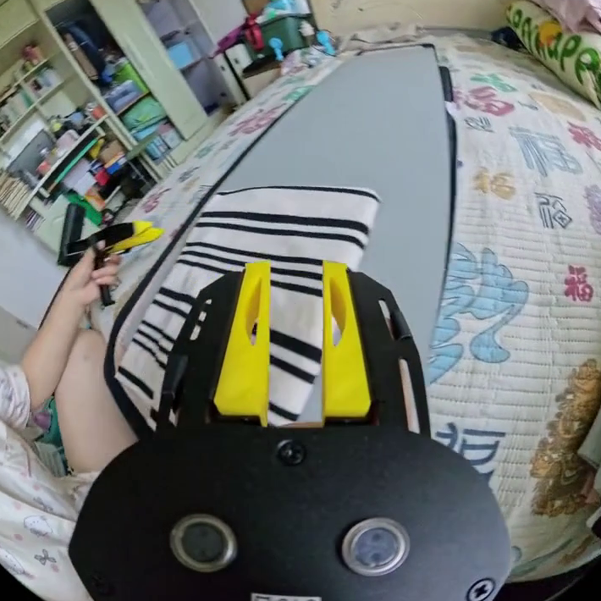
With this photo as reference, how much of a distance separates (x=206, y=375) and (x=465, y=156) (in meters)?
0.561

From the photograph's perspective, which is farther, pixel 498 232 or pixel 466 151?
pixel 466 151

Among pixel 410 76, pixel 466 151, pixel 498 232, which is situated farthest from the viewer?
pixel 410 76

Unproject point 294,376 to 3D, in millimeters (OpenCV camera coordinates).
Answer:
(-8, 96, 299)

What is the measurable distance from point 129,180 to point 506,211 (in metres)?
3.286

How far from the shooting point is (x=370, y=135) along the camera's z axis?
0.459 m

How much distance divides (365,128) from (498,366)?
22.43 inches

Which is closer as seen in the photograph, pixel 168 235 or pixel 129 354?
pixel 129 354

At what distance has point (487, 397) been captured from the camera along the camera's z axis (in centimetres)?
21.8

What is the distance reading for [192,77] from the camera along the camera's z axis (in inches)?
86.85

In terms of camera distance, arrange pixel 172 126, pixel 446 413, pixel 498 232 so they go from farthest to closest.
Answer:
1. pixel 172 126
2. pixel 498 232
3. pixel 446 413

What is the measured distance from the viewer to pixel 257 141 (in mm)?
663

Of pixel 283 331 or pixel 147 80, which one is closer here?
pixel 283 331

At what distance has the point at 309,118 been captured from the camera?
61.9 centimetres

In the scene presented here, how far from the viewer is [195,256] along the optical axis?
0.478m

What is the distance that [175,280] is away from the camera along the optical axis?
46.9cm

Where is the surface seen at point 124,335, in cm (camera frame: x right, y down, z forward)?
(-40.4, 9.2, 46.6)

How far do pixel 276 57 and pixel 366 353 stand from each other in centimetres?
273.5

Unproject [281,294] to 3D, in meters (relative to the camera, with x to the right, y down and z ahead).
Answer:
(-0.028, -0.008, 0.357)

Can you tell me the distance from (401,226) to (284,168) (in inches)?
13.01

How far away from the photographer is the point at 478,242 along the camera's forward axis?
293mm

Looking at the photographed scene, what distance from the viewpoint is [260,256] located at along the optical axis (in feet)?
1.337

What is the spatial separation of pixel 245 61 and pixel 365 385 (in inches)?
116.76
